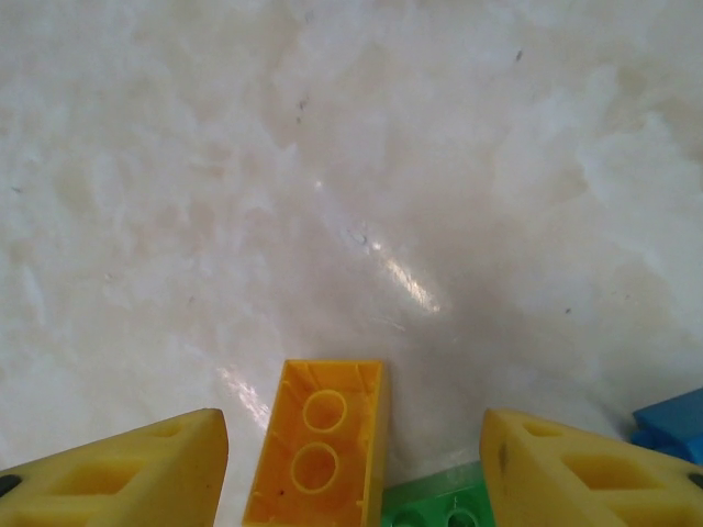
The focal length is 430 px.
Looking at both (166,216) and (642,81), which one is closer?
(642,81)

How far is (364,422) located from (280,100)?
0.123m

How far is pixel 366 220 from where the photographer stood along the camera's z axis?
15.5 cm

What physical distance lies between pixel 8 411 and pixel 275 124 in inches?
6.48

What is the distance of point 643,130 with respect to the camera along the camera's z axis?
0.136m

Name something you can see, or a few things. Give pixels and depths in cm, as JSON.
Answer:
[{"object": "upturned yellow-orange brick", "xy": [316, 448], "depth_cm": 11.8}, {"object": "green brick", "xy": [437, 507], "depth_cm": 11.9}]

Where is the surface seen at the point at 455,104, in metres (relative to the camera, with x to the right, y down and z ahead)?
(0.037, -0.058, 0.152)

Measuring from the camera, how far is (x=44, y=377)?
0.587 ft

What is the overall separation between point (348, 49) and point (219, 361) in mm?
128

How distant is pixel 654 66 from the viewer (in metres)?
0.138

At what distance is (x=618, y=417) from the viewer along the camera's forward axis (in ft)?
0.421

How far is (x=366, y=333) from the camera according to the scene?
150 millimetres

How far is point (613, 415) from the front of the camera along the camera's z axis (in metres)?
0.129

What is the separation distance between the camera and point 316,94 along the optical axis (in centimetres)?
16.5

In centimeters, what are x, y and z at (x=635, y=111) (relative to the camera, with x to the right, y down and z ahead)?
(9.1, -5.0, 13.8)

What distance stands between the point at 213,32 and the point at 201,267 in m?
0.100

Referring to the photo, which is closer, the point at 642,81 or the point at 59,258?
the point at 642,81

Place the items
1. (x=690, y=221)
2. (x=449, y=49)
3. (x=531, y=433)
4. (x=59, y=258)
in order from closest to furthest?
(x=531, y=433)
(x=690, y=221)
(x=449, y=49)
(x=59, y=258)
